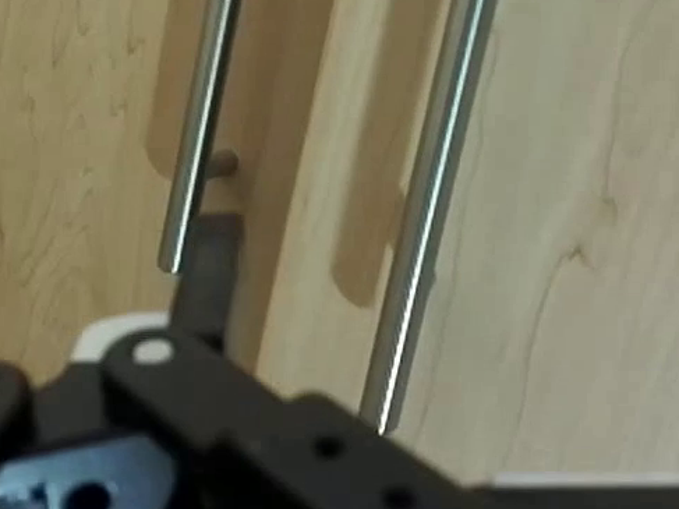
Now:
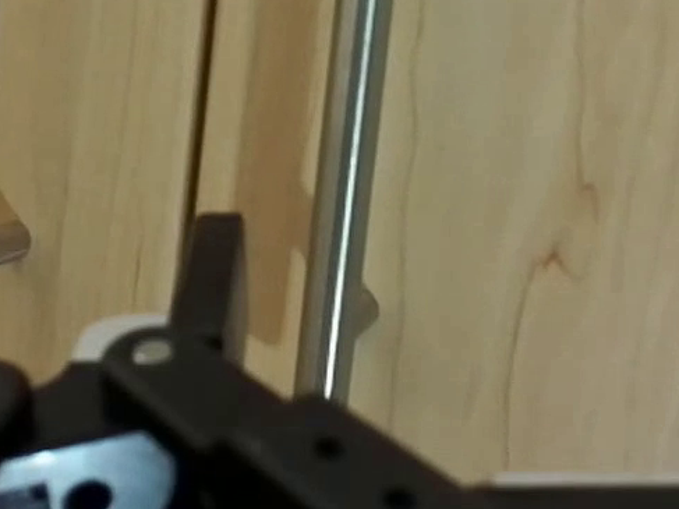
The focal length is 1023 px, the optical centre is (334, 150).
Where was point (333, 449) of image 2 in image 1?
on the gripper
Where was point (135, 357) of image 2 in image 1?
on the gripper
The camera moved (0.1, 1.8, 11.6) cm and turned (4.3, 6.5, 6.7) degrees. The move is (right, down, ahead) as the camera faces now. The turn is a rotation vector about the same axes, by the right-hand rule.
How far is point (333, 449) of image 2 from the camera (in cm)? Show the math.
Same point in image 1: it moves with the camera, so can't triangulate
Depth ≈ 9.2 cm
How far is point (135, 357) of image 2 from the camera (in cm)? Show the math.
Same point in image 1: it moves with the camera, so can't triangulate
Depth ≈ 11.4 cm
